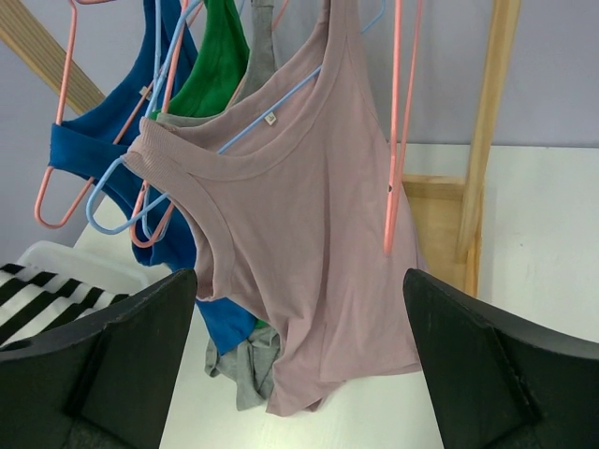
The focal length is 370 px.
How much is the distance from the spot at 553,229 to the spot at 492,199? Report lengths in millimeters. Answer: 105
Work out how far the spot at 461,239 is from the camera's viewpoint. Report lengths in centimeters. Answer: 53.9
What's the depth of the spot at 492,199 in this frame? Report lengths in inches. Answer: 25.4
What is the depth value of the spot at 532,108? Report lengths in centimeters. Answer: 61.5
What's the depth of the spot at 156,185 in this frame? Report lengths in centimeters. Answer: 28.9
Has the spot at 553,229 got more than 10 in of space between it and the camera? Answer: Yep
